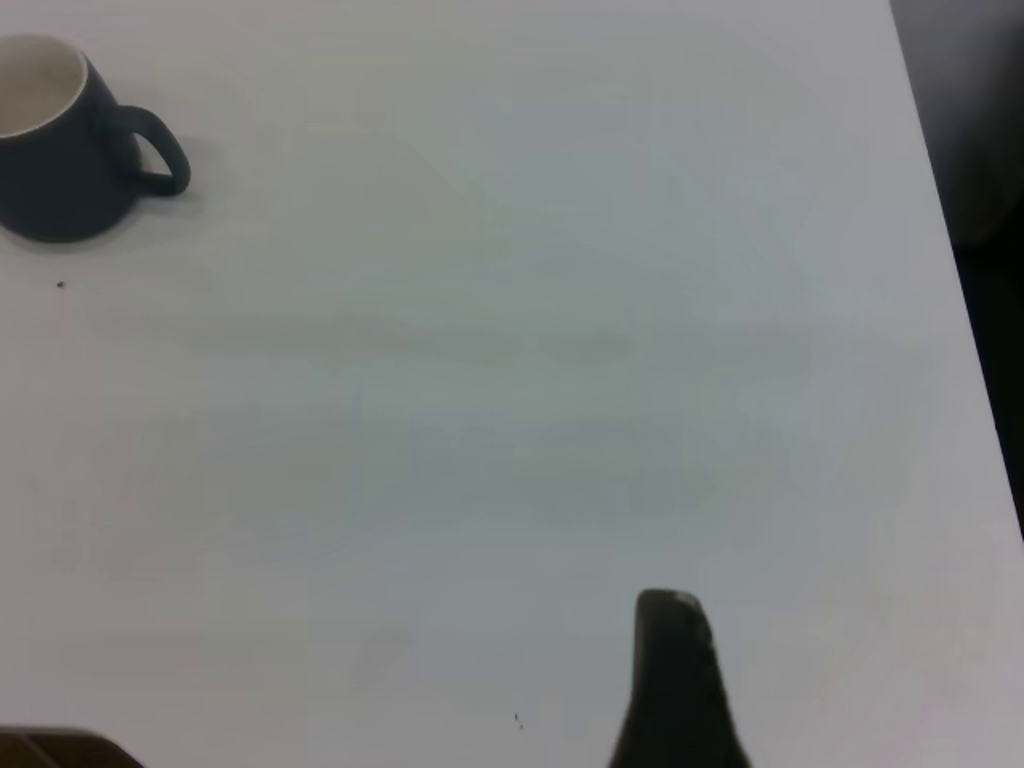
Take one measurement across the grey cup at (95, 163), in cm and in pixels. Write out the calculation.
True size ≈ 9.6 cm
Endpoints: (95, 69), (95, 236)
Apparent size = 236 − 69 = 167 px
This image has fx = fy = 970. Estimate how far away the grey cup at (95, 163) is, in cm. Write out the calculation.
Distance = focal length × true size / apparent size = 970 × 9.6 / 167 = 55.8 cm
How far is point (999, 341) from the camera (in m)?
0.824
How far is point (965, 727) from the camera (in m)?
0.443
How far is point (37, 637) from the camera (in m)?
0.460
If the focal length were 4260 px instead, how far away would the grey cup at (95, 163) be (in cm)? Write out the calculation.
Distance = focal length × true size / apparent size = 4260 × 9.6 / 167 = 244.9 cm
